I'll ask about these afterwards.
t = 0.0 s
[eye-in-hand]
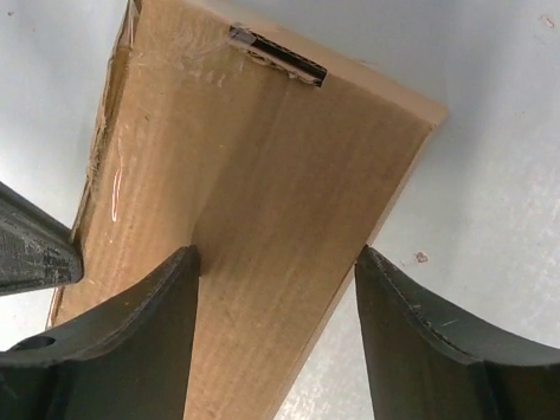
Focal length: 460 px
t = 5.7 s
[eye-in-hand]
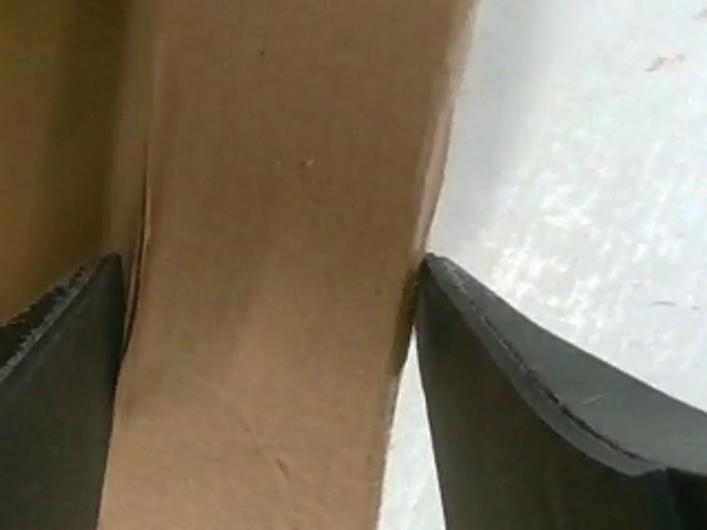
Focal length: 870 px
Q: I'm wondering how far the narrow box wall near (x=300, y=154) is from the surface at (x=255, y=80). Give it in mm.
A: About 13 mm.
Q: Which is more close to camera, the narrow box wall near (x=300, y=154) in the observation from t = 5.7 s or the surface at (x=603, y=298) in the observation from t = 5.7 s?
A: The narrow box wall near (x=300, y=154) in the observation from t = 5.7 s.
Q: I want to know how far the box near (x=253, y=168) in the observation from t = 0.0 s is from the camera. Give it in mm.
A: About 136 mm.
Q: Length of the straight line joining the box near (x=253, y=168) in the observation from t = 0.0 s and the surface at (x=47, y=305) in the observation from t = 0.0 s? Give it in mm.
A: About 179 mm.
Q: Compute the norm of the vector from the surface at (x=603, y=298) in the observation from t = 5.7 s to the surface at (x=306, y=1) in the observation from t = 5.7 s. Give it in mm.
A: About 141 mm.
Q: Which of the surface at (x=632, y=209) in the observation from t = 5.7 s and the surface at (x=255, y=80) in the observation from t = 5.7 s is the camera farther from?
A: The surface at (x=632, y=209) in the observation from t = 5.7 s.
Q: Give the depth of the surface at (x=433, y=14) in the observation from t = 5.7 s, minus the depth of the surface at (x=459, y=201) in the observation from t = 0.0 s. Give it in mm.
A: -42 mm.
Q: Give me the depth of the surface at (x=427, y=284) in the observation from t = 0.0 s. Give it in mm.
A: About 176 mm.
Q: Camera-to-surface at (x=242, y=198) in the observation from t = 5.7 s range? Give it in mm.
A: About 131 mm.
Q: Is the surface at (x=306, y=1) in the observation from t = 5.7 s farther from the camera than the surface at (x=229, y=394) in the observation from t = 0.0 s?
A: No.
